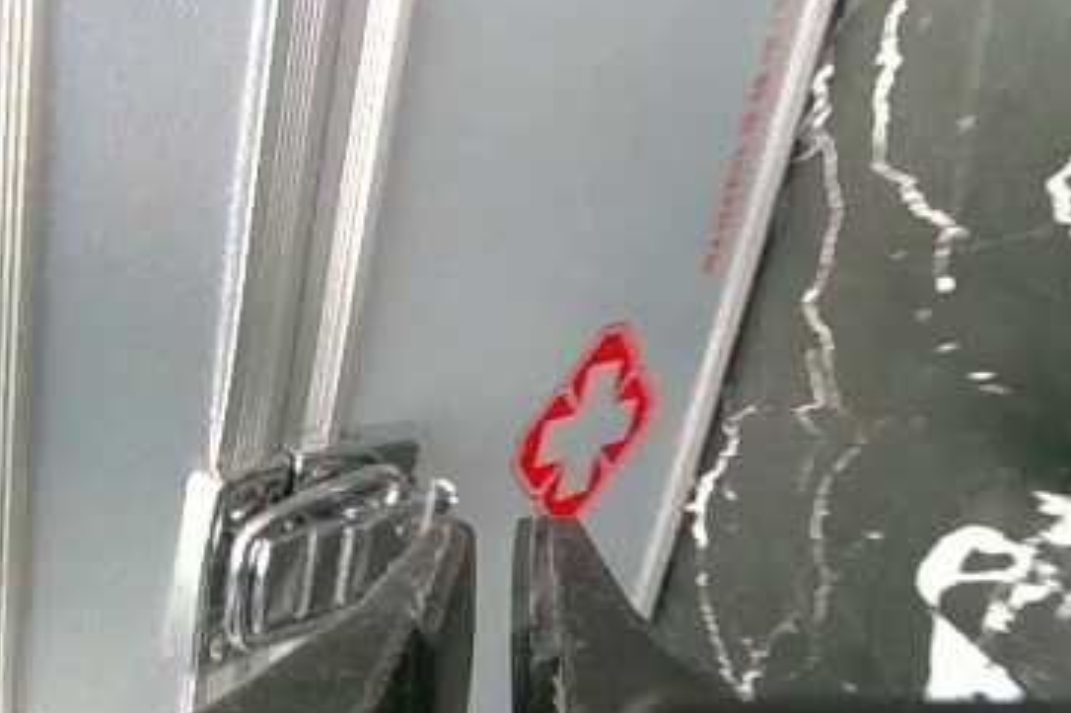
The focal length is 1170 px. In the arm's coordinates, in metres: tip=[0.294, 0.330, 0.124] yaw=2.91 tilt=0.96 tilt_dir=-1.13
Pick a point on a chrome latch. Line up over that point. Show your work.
Chrome latch: pixel (312, 528)
Where the gripper would land: (852, 422)
Gap right in the picture ≈ -0.019 m
Gap up in the picture ≈ 0.001 m
Picture right, in the arm's axes = (cos(yaw), sin(yaw)) = (cos(2.91), sin(2.91)) = (-0.973, 0.230)
Picture up, in the arm's axes = (-sin(yaw), cos(yaw)) = (-0.230, -0.973)
Move = gap right · picture right + gap up · picture up = -0.019 · (-0.973, 0.230) + 0.001 · (-0.230, -0.973) = (0.018, -0.005) m
Goal = tip + move = (0.294, 0.330) + (0.018, -0.005) = (0.312, 0.325) m
Distance to move = √(0.018² + (-0.005)²) = 0.019 m
Lined up already (within 0.02 m)? 0.019 < 0.02, so yes
